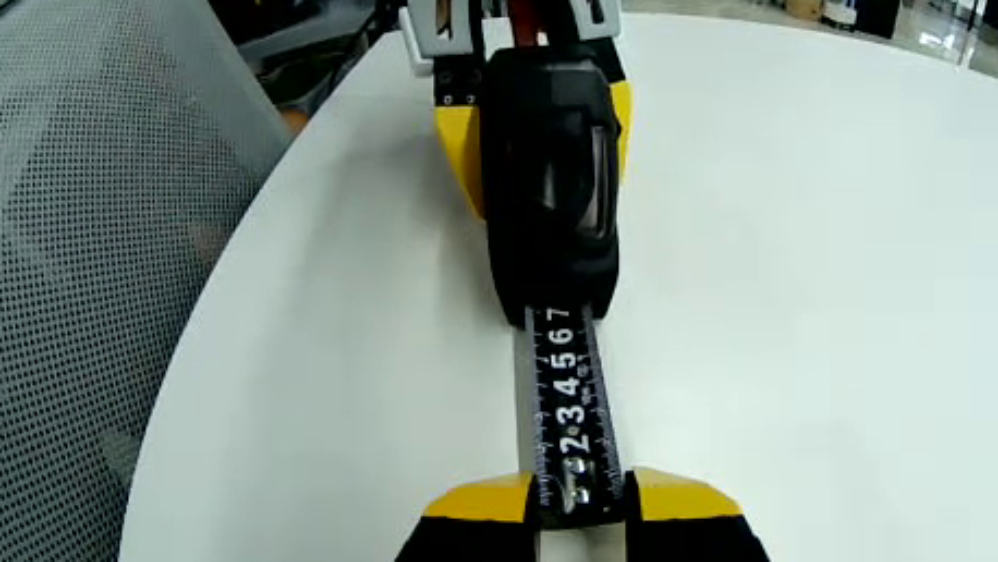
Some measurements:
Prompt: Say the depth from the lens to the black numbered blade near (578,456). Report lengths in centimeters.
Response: 11.9

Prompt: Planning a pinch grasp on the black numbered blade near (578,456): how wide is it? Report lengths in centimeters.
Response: 2.1

